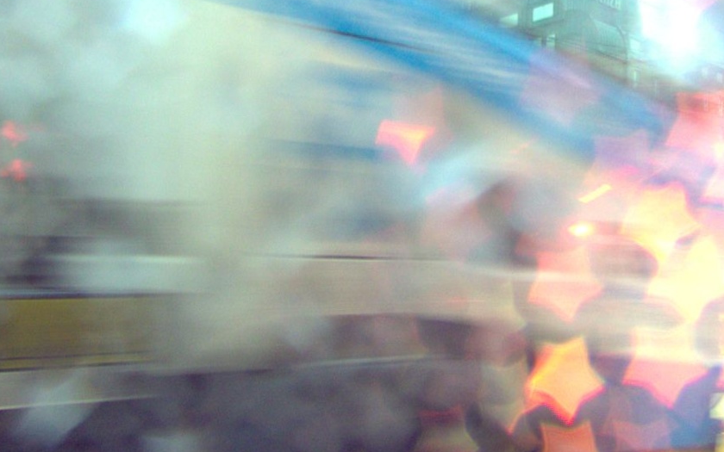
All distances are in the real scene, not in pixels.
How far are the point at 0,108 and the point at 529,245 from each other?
131 cm

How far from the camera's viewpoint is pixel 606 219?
2148mm

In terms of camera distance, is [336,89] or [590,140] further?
[590,140]

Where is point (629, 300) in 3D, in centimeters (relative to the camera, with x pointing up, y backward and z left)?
(-18, -221, -65)

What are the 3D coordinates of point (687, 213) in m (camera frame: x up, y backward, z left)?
(0.03, -2.33, -0.83)

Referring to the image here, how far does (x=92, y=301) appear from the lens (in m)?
1.82

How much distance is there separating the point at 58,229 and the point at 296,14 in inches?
27.7

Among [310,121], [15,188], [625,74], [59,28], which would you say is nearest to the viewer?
[310,121]

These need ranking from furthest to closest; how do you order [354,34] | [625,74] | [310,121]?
[625,74]
[354,34]
[310,121]

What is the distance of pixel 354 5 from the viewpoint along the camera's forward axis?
1.52 metres

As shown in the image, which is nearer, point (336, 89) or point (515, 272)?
point (336, 89)

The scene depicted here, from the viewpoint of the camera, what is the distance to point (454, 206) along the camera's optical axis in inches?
70.9

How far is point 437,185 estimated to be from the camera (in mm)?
1757

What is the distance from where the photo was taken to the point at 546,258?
6.58 ft

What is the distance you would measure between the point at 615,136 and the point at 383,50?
76 centimetres

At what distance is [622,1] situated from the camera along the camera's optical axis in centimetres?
202

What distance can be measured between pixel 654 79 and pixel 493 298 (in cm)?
77

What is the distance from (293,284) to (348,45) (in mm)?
465

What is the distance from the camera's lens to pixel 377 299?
5.43 ft

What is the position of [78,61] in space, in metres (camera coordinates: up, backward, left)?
(0.32, -1.64, 0.57)

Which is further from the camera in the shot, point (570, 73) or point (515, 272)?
point (570, 73)

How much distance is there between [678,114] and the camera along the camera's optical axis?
227cm

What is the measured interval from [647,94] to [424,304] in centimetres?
86
